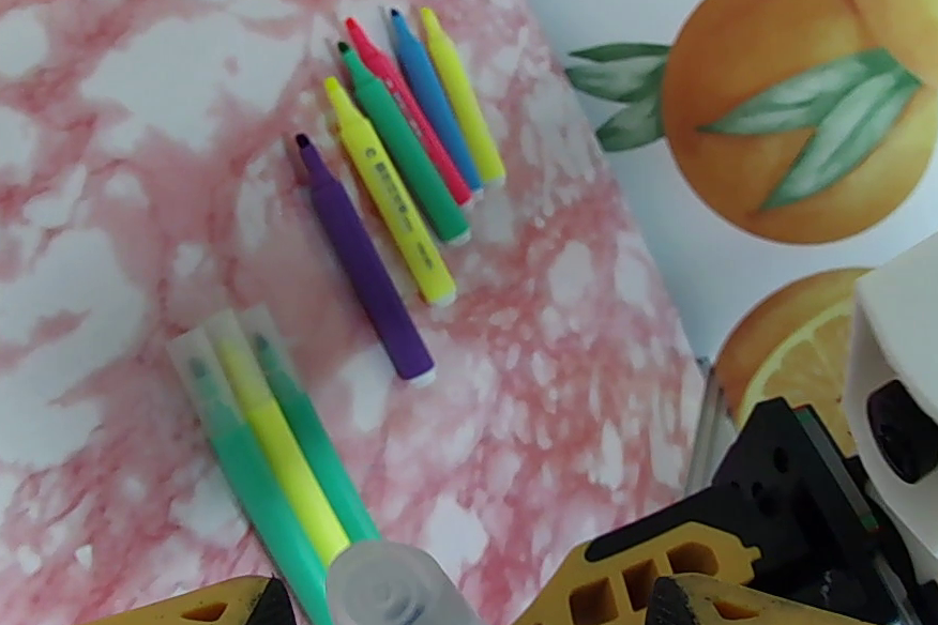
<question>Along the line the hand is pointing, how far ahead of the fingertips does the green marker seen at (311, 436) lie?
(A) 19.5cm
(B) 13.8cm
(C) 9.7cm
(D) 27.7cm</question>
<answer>B</answer>
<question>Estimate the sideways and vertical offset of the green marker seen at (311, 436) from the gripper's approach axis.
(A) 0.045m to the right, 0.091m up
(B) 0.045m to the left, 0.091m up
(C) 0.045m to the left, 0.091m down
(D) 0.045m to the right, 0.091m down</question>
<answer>C</answer>
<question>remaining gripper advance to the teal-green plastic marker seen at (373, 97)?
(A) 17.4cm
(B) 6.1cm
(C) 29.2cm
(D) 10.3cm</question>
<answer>C</answer>
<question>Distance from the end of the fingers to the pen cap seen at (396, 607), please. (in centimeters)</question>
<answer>1.1cm.</answer>
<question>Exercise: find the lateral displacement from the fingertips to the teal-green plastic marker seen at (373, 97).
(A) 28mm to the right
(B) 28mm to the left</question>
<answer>B</answer>
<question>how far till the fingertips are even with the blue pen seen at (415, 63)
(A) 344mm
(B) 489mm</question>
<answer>A</answer>
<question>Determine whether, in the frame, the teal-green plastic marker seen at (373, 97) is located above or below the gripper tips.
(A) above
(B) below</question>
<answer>A</answer>
